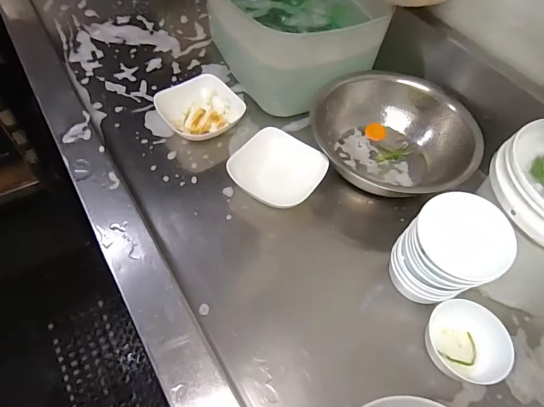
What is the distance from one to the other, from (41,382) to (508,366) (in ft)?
4.866

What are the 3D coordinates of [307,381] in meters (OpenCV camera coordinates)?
(0.047, 0.238, 0.494)

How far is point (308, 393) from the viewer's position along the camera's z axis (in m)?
0.485

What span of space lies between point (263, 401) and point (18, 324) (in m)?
1.295

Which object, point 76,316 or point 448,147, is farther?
point 76,316

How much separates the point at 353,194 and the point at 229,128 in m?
0.267

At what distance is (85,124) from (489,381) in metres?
0.767

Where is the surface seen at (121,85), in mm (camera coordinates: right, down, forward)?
(-320, -250, 786)

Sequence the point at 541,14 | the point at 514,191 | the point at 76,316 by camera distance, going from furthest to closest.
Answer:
the point at 76,316 → the point at 541,14 → the point at 514,191

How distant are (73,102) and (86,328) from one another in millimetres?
888

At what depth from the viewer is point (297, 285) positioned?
23.92 inches

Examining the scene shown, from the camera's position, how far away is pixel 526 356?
1.714 feet

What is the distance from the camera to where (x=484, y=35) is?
2.132 ft

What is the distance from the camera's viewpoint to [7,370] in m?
1.312

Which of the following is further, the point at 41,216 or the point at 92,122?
the point at 41,216

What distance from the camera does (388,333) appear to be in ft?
1.864

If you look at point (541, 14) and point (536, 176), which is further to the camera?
point (541, 14)

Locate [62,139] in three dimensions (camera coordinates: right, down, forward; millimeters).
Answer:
(-377, -115, 667)

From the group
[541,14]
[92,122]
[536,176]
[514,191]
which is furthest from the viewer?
[92,122]

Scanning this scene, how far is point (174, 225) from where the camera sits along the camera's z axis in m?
0.613

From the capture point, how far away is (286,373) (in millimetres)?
498

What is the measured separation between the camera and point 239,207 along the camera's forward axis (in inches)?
25.39

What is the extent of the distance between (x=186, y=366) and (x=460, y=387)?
0.365 metres
